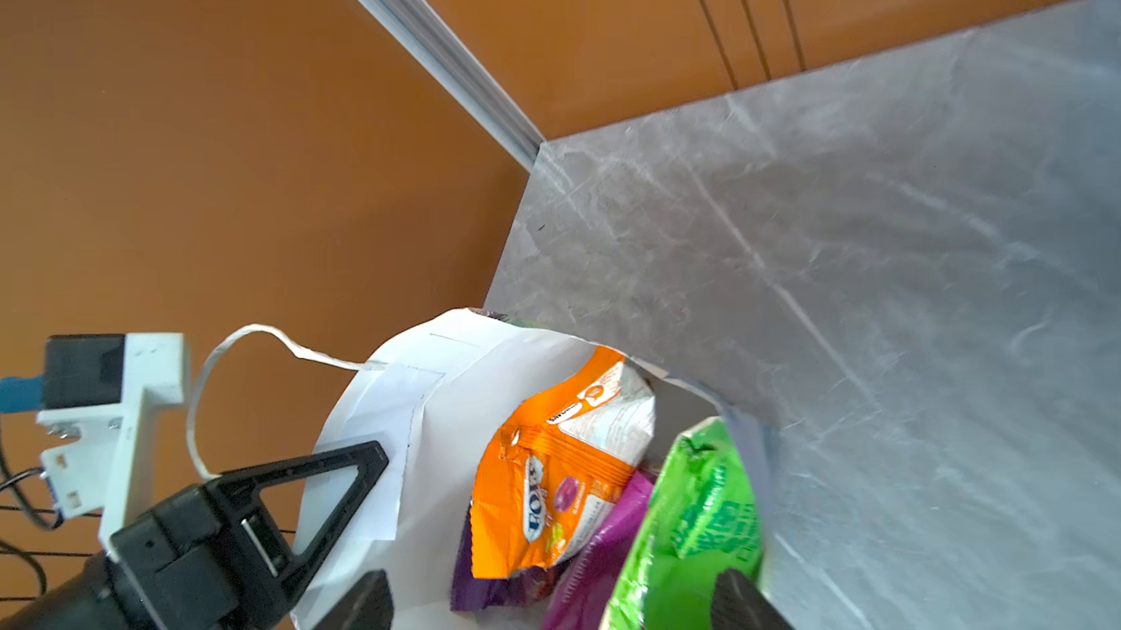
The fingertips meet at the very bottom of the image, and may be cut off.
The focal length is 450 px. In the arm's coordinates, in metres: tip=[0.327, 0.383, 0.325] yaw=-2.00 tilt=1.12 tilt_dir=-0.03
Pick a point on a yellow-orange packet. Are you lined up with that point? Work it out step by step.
Yellow-orange packet: at (562, 456)
Spot straight below the gripper: (831, 609)
Error right in the picture ≈ -0.082 m
Error up in the picture ≈ 0.067 m
Picture right, in the arm's axes = (cos(yaw), sin(yaw)) = (cos(-2.00), sin(-2.00)) = (-0.416, -0.909)
Picture up, in the arm's axes = (-sin(yaw), cos(yaw)) = (0.909, -0.416)
Move = error right * picture right + error up * picture up = -0.082 * (-0.416, -0.909) + 0.067 * (0.909, -0.416) = (0.095, 0.047) m
Target = tip + move = (0.327, 0.383) + (0.095, 0.047) = (0.422, 0.430) m
Distance to move = sqrt(0.095^2 + 0.047^2) = 0.106 m
Lined up (within 0.02 m)? 0.106 >= 0.02, so no
